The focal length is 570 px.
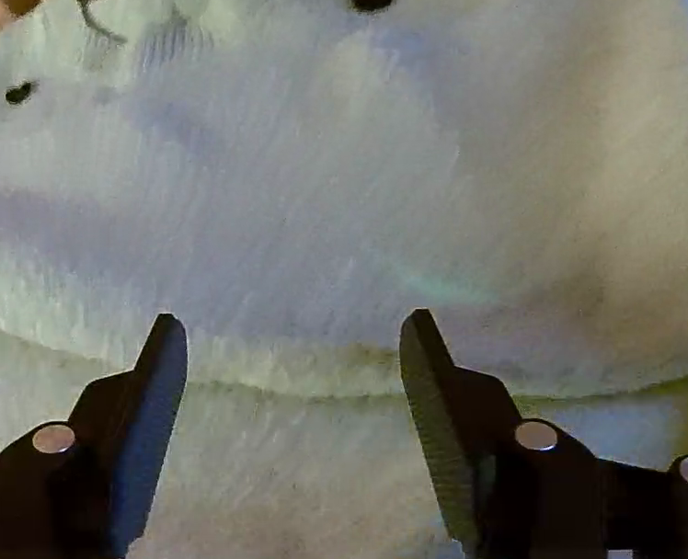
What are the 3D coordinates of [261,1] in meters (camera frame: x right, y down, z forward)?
(-0.037, -0.126, 0.234)

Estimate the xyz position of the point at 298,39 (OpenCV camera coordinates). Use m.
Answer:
(-0.018, -0.096, 0.212)

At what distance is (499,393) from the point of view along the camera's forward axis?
0.092 metres

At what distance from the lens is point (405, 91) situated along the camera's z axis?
0.176 metres

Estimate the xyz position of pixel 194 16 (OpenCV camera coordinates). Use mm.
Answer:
(-72, -126, 247)

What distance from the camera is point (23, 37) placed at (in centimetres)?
28.1

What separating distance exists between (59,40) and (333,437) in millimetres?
275

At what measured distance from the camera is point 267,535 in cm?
11.2

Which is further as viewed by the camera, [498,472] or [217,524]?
[217,524]

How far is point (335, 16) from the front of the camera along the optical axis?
219mm

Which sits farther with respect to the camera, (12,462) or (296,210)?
(296,210)

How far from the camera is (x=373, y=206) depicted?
0.153 m

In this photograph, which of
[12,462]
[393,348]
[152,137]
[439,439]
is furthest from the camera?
[152,137]

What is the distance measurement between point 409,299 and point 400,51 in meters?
0.101

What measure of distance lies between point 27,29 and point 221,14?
0.468 feet

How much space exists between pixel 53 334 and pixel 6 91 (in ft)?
0.639

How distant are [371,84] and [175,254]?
85mm

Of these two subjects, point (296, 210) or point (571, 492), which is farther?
point (296, 210)

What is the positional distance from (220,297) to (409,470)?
0.227ft

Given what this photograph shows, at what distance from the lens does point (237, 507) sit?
11.7 centimetres

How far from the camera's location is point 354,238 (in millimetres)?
148

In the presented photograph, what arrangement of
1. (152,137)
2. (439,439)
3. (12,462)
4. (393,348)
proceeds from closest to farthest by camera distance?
(12,462), (439,439), (393,348), (152,137)

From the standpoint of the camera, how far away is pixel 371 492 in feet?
0.365
